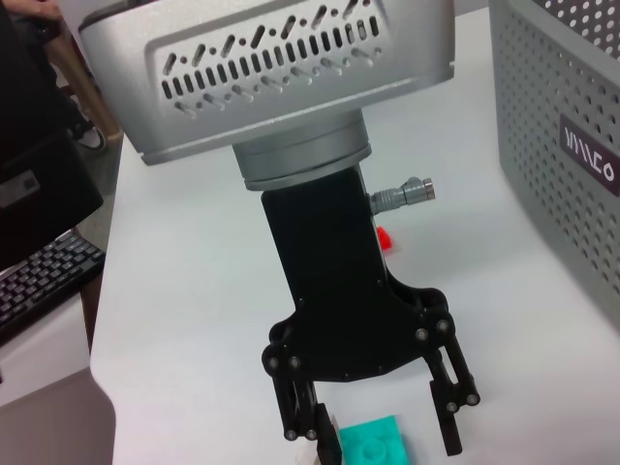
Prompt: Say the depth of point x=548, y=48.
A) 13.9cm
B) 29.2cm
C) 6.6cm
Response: B) 29.2cm

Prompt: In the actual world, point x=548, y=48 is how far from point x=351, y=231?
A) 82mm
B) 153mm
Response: B) 153mm

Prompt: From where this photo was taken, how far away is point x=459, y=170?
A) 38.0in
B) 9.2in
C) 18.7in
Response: C) 18.7in

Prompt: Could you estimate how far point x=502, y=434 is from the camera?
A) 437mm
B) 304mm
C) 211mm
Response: B) 304mm

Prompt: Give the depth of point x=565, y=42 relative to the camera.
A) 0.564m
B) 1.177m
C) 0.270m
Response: C) 0.270m

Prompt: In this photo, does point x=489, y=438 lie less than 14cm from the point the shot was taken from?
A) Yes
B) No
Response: B) No

